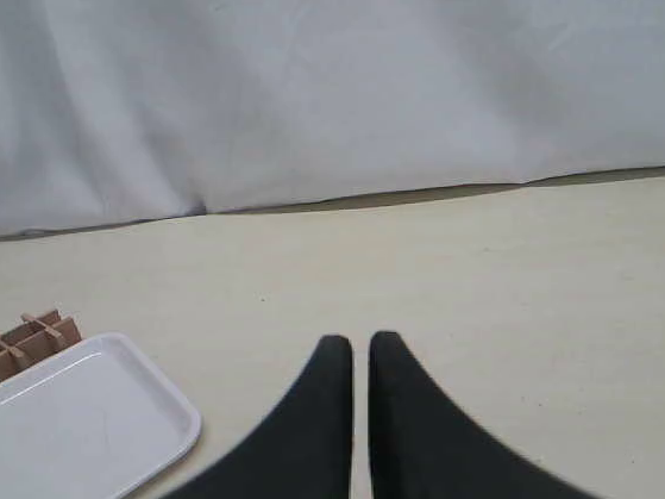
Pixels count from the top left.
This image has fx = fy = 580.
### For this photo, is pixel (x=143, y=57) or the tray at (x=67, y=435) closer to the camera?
The tray at (x=67, y=435)

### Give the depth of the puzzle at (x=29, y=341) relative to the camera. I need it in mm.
522 mm

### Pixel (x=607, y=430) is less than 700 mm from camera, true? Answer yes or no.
Yes

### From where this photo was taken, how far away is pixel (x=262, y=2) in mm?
580 mm

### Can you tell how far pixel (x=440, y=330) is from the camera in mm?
467 mm

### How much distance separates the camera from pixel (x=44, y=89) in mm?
669 mm

